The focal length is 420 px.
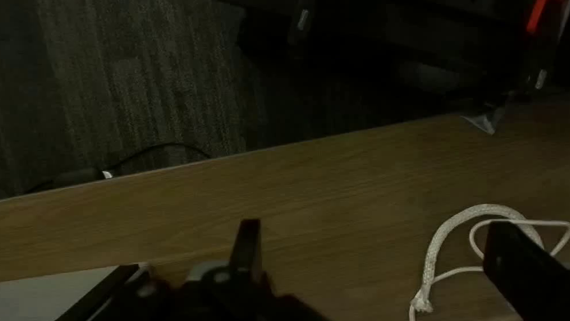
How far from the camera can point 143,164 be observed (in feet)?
4.206

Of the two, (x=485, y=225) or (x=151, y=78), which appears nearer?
(x=485, y=225)

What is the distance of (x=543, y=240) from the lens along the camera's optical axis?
54.5 centimetres

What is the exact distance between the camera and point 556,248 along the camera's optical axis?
0.543 m

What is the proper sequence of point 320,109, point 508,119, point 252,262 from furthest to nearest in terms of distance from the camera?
point 320,109
point 508,119
point 252,262

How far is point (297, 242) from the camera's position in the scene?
1.862 feet

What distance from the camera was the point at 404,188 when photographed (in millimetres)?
552

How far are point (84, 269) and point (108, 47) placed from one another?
869 millimetres

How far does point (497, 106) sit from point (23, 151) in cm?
132.5

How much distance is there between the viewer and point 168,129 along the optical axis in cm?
127.0

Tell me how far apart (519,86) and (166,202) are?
443 millimetres

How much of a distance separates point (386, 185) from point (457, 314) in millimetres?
204

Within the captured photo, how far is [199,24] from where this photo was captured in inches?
49.04

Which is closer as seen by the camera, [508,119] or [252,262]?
[252,262]

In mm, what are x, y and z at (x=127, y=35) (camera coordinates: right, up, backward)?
(-460, 365, -1260)

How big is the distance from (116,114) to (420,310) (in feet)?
3.440

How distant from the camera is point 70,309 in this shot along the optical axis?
0.416m

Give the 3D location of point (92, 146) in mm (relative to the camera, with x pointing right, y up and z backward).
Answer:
(-579, 40, -1288)

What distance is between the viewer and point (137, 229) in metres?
0.576

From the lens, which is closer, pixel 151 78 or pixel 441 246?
pixel 441 246

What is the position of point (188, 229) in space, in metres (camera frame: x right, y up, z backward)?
(-0.130, -0.094, -0.573)

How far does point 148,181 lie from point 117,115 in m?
0.792

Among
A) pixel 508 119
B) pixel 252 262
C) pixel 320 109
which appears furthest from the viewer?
pixel 320 109
